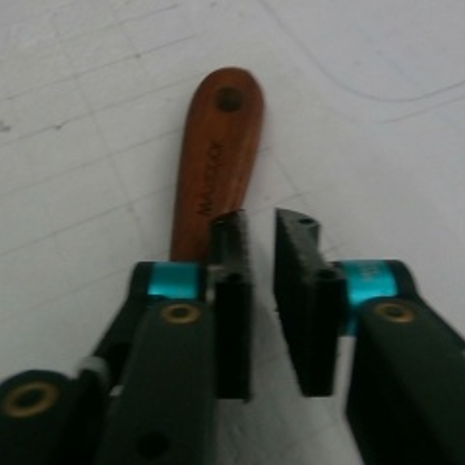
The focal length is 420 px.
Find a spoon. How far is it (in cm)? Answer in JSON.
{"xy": [214, 154], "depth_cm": 11.7}
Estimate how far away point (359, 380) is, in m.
0.068
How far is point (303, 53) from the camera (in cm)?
15.1
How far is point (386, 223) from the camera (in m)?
0.120
